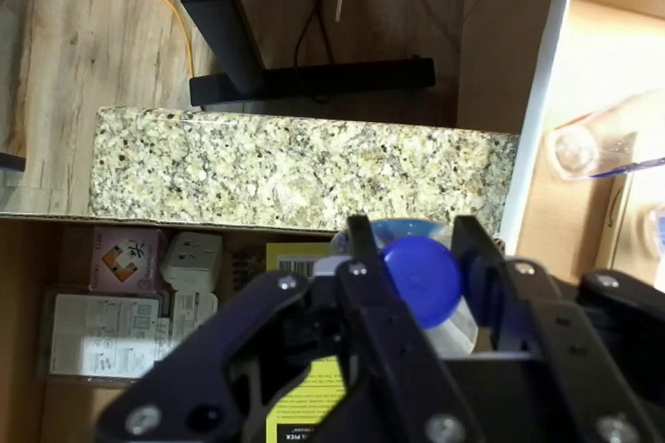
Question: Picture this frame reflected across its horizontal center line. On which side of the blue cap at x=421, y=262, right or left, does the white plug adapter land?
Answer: left

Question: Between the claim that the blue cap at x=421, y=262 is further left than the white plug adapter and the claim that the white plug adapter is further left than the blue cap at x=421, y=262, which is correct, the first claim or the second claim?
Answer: the second claim

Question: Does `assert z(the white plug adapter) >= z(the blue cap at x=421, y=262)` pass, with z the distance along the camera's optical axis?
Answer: yes

